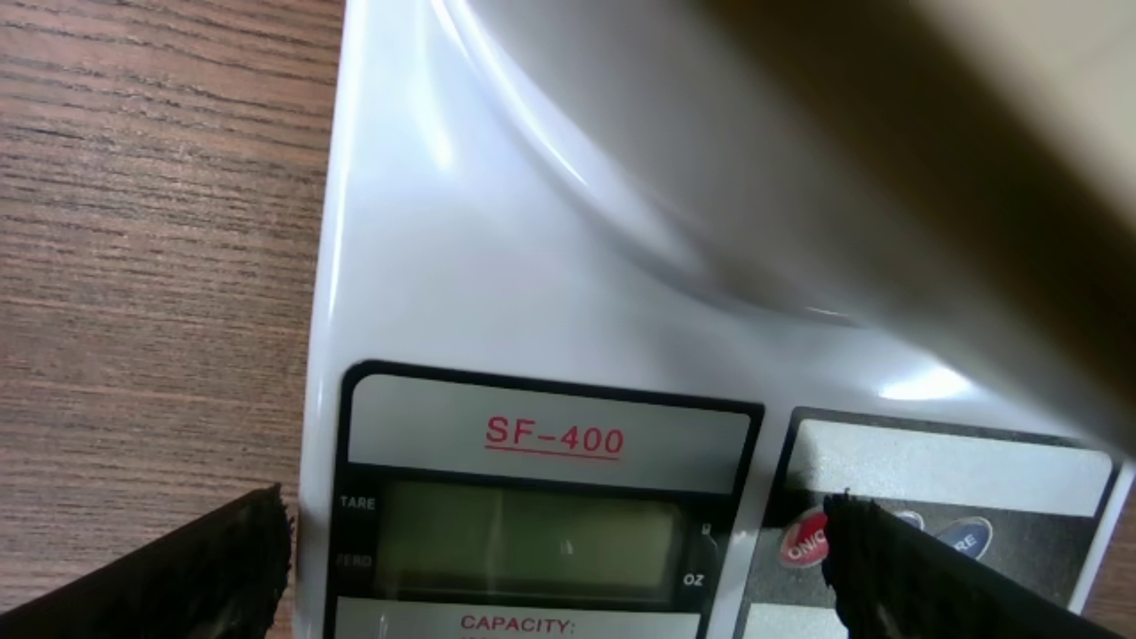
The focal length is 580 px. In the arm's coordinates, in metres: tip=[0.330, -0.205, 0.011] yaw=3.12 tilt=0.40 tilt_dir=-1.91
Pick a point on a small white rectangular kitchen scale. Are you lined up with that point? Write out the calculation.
Small white rectangular kitchen scale: at (586, 433)
Where the gripper would land: (561, 520)
Offset right in the image ≈ 0.004 m
Offset up in the image ≈ 0.016 m
Image right, in the arm's axes = (cos(yaw), sin(yaw)) = (cos(3.12), sin(3.12)) = (-1.000, 0.022)
Image up, in the arm's axes = (-sin(yaw), cos(yaw)) = (-0.022, -1.000)
Move = offset right × image right + offset up × image up = 0.004 × (-1.000, 0.022) + 0.016 × (-0.022, -1.000) = (-0.004, -0.016) m
New position = tip + move = (0.330, -0.205) + (-0.004, -0.016) = (0.326, -0.221) m
Distance to move = √((-0.004)² + (-0.016)²) = 0.016 m
Lined up (within 0.02 m)? 0.016 < 0.02, so yes
